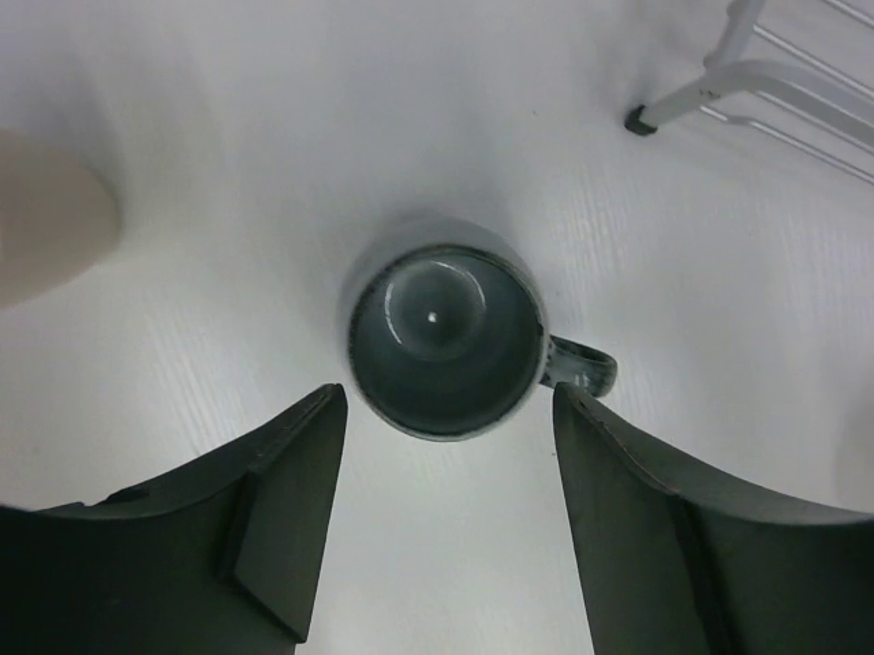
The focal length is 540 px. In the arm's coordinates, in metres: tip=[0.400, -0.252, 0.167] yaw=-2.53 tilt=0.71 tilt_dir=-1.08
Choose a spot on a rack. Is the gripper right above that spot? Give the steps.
Rack: at (814, 92)
Spot straight below the gripper: (422, 320)
Gap right in the image ≈ 0.137 m
Gap up in the image ≈ 0.096 m
Image right, in the arm's axes = (cos(yaw), sin(yaw)) = (cos(-2.53), sin(-2.53)) = (-0.819, -0.574)
Image up, in the arm's axes = (-sin(yaw), cos(yaw)) = (0.574, -0.819)
Move = gap right * image right + gap up * image up = 0.137 * (-0.819, -0.574) + 0.096 * (0.574, -0.819) = (-0.057, -0.157) m
Target = tip + move = (0.400, -0.252) + (-0.057, -0.157) = (0.343, -0.409) m
Distance to move = sqrt((-0.057)^2 + (-0.157)^2) = 0.167 m
Lined up (within 0.02 m)? 0.167 >= 0.02, so no
